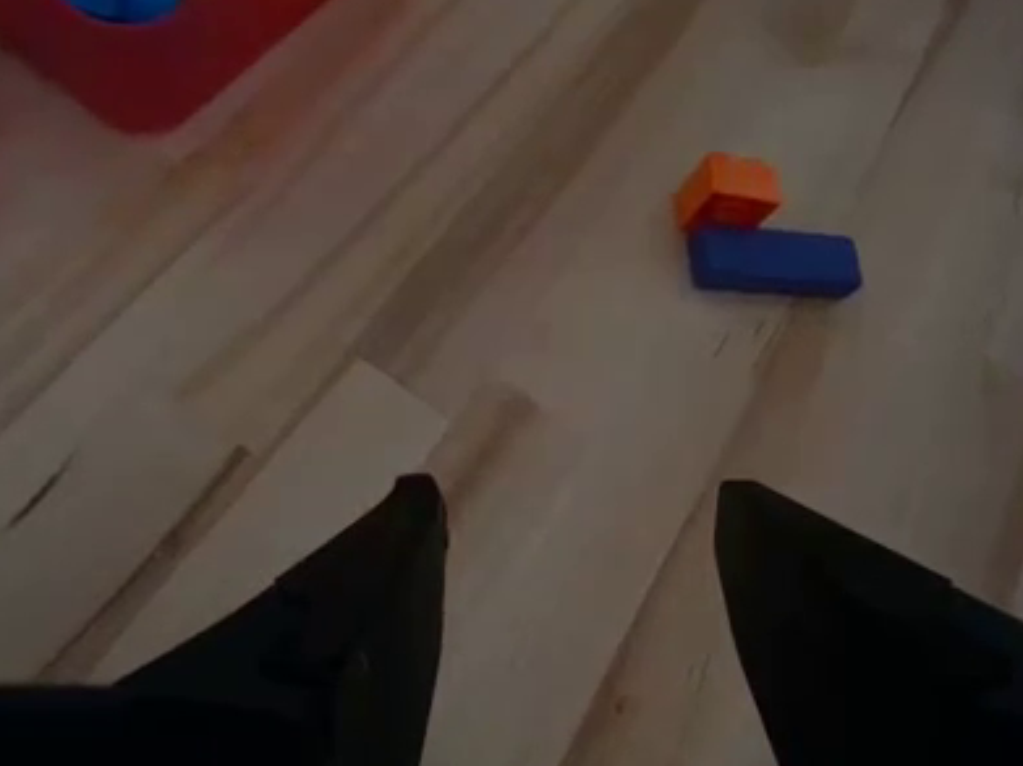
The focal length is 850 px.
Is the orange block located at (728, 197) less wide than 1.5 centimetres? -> No
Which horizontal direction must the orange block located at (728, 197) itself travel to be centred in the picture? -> Left
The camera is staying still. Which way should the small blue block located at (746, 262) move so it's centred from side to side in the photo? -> Left
